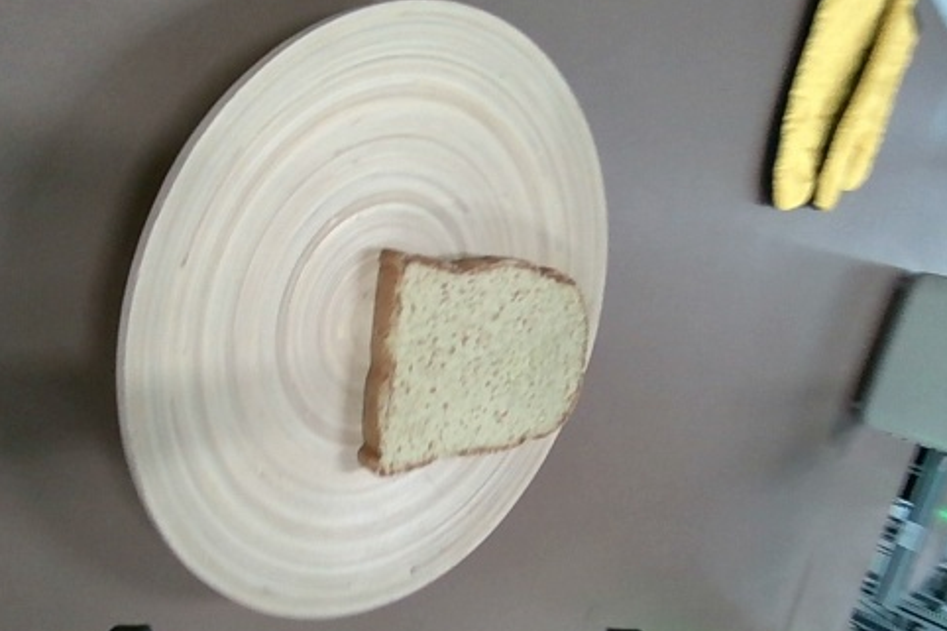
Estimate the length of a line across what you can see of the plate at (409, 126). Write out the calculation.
Real size ≈ 28.4 cm
Edge pixels: (244, 604), (475, 10)
Size in the image = √((475 − 244)² + (604 − 10)²) = 637 px
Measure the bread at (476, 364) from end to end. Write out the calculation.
Real size ≈ 10.9 cm
Edge pixels: (469, 452), (485, 258)
Size in the image = √((485 − 469)² + (452 − 258)²) = 195 px
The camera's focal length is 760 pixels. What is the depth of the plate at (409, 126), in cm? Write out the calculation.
Distance from the camera = focal length × real size / size in the image = 760 × 28.4 / 637 = 33.9 cm
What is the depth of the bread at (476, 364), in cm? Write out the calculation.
Distance from the camera = focal length × real size / size in the image = 760 × 10.9 / 195 = 42.5 cm
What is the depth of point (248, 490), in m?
0.352
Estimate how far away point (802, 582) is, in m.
1.313
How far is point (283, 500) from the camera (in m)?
0.372
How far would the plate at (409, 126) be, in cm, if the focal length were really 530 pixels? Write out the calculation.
Distance from the camera = focal length × real size / size in the image = 530 × 28.4 / 637 = 23.6 cm
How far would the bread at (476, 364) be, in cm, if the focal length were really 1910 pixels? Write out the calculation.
Distance from the camera = focal length × real size / size in the image = 1910 × 10.9 / 195 = 106.8 cm
